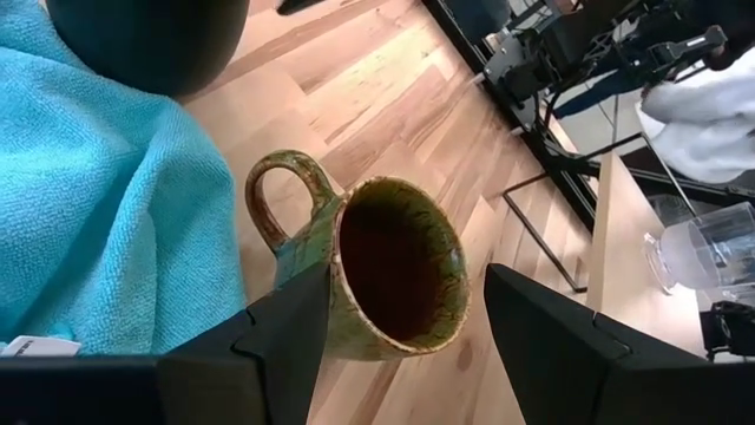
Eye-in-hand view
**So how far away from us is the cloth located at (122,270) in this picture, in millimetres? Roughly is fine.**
186 mm

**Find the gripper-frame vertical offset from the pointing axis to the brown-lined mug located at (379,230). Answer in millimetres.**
45 mm down

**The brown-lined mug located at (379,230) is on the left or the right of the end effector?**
Left

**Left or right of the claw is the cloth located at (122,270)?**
Left

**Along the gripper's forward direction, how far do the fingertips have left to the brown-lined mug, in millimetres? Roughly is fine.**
150 mm

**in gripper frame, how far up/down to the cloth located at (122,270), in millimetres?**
34 mm down

